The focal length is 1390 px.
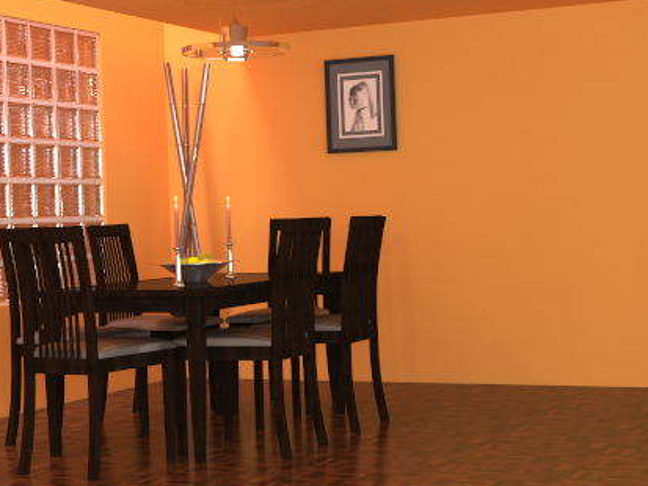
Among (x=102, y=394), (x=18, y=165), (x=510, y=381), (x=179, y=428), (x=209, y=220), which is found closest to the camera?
(x=179, y=428)

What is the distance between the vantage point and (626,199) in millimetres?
6185

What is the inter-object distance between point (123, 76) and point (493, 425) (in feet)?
8.85

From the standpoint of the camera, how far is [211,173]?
705 cm

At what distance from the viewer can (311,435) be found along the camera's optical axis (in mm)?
5143

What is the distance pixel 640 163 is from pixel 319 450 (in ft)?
7.32

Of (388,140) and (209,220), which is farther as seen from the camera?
(209,220)

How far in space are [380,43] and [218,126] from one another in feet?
3.15

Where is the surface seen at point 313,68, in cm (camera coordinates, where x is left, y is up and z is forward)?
(5, 86, 680)

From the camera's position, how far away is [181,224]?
6.77 m

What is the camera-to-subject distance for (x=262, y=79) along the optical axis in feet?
22.7

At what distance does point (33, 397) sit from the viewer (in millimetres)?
4543

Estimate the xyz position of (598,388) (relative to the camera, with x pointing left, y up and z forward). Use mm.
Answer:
(-1216, -642, 6209)

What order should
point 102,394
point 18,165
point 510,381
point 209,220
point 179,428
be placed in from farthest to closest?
point 209,220 > point 510,381 > point 18,165 > point 102,394 > point 179,428

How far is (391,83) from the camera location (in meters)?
6.60

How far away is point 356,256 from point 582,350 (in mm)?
1533

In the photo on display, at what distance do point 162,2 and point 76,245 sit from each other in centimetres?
171

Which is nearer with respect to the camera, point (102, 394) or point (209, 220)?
point (102, 394)

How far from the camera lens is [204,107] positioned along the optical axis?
22.0 ft

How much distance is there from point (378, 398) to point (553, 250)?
1.35 metres

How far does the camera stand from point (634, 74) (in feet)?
20.2

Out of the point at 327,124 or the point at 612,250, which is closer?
the point at 612,250

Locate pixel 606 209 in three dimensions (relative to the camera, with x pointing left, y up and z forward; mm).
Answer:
(-1260, 152, 6224)
